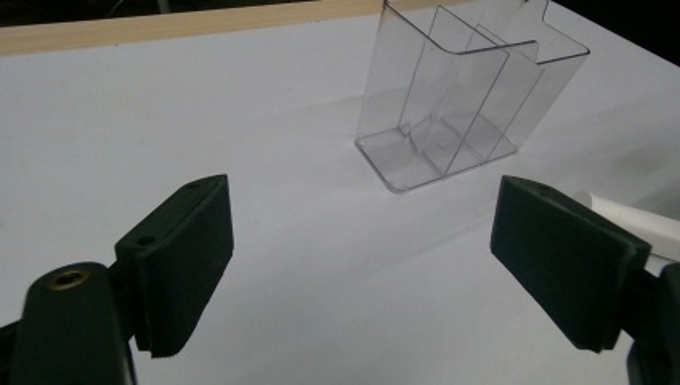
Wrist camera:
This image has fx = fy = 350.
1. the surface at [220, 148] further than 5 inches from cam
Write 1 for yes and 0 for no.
1
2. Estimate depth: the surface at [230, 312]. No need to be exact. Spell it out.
Seven inches.
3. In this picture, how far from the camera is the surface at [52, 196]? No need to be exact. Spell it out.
Eight inches.
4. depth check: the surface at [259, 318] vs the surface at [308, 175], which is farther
The surface at [308, 175].
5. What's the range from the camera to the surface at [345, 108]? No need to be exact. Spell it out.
Eleven inches.
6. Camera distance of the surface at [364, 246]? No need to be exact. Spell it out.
Eight inches.
